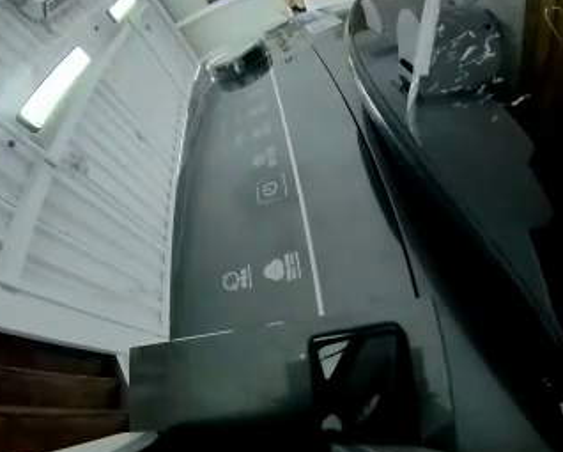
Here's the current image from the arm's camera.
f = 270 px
I'd like to know which is nearer the camera: the spot at [59, 429] or the spot at [130, 114].
Answer:
the spot at [59, 429]
Distance from the spot at [130, 300] to the spot at [147, 64]?
Answer:
144.4 inches
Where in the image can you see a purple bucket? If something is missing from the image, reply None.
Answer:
None
Are the camera and the control panel @ [264, 190] more than 5 inches apart? Reply YES or NO. If something is missing from the image, reply None.
Answer:
YES
